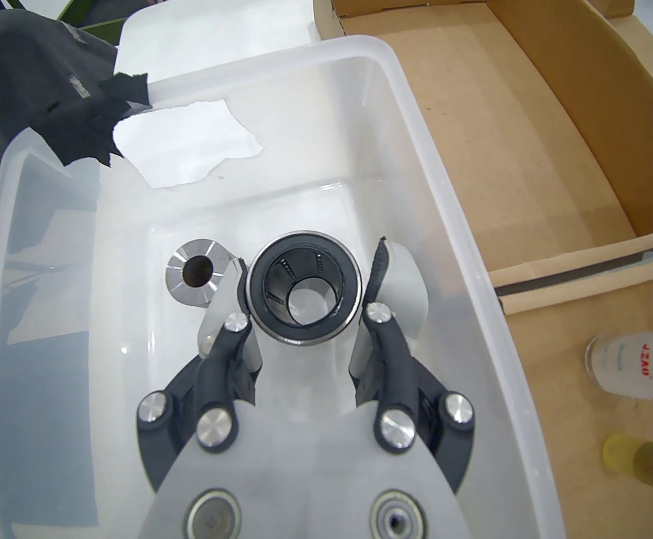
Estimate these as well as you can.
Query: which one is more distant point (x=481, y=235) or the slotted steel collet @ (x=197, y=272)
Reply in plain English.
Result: Between point (x=481, y=235) and the slotted steel collet @ (x=197, y=272), the more distant from the lens is point (x=481, y=235).
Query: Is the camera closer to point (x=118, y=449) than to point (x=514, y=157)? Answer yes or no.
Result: Yes
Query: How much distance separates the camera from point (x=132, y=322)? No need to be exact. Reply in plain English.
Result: From where the picture was taken, point (x=132, y=322) is about 0.18m away.
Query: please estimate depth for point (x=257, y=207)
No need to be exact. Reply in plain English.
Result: The depth of point (x=257, y=207) is 0.20m.
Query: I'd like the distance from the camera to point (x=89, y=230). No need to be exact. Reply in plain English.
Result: The distance between the camera and point (x=89, y=230) comes out to 0.20m.
